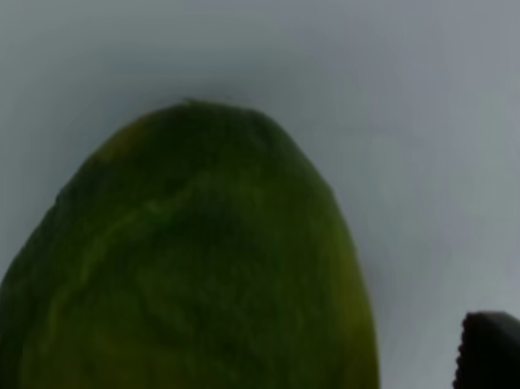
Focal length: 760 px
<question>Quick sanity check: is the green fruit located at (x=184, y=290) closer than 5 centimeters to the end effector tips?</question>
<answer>Yes</answer>
